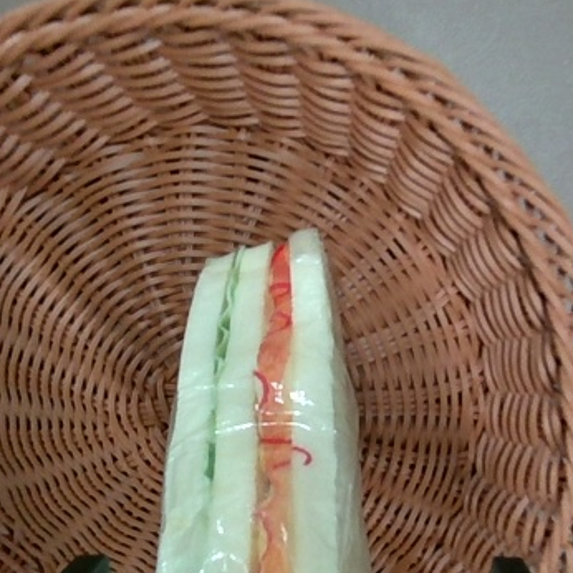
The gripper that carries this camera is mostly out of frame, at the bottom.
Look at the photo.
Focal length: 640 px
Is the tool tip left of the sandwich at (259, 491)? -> no
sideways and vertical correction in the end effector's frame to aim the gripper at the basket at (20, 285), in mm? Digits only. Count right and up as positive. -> -123, 65
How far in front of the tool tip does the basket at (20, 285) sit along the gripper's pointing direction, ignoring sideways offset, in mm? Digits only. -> 109
